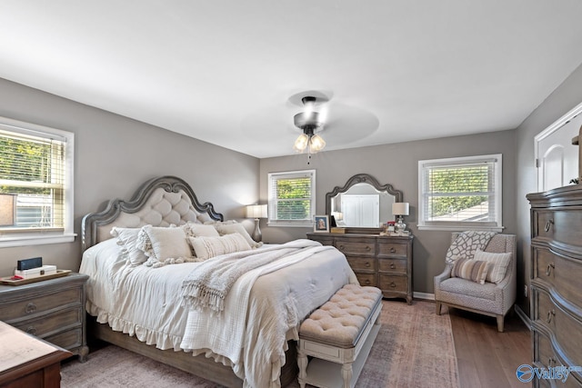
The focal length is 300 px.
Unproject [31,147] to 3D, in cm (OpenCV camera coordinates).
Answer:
(-242, -43, 275)

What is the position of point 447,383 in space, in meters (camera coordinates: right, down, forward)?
(1.21, 1.46, 2.27)

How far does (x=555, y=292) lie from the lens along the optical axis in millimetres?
1422

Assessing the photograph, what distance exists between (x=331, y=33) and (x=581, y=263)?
67.9 inches

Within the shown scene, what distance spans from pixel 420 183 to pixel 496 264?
60.3 inches

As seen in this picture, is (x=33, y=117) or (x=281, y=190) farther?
(x=281, y=190)

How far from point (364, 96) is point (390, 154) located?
7.12 ft

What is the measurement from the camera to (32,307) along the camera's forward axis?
228 centimetres

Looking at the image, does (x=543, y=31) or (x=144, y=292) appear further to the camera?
(x=144, y=292)

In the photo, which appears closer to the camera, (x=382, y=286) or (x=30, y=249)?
(x=30, y=249)

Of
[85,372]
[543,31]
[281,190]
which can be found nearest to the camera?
[543,31]

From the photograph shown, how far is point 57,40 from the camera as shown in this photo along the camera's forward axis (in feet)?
6.42

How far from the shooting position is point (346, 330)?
2.07 metres

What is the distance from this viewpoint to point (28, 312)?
7.40 feet

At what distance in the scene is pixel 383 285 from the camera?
4.36 metres

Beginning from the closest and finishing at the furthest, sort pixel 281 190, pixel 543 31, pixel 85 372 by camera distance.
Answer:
pixel 543 31
pixel 85 372
pixel 281 190

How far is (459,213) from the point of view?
14.4 feet

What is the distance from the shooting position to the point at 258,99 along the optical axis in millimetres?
2951

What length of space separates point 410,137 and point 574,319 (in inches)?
141

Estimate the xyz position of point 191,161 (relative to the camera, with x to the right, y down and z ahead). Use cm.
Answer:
(-150, -49, 444)

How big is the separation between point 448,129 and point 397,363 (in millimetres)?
3046

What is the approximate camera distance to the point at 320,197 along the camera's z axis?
5.41 metres

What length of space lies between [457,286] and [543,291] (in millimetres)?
2174
